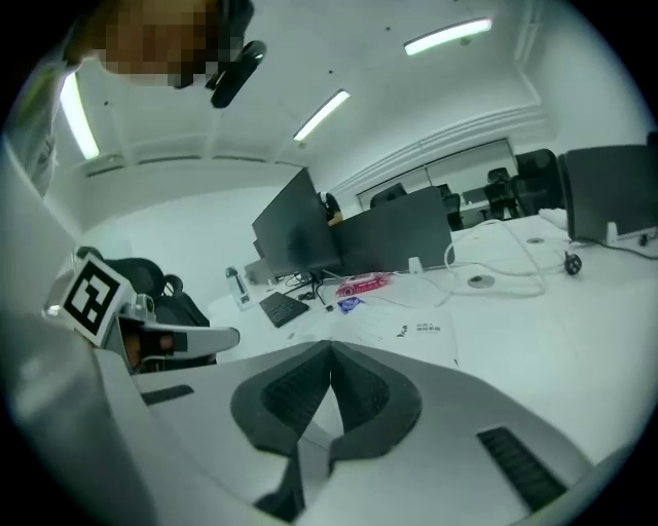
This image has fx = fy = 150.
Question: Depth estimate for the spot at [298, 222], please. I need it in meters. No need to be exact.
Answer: roughly 0.59 m

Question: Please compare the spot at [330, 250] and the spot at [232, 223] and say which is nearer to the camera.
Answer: the spot at [330, 250]

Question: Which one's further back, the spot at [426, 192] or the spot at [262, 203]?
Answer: the spot at [262, 203]

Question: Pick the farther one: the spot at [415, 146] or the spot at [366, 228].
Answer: the spot at [415, 146]

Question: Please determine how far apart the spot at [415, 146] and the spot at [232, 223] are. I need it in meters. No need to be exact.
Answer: roughly 3.64 m

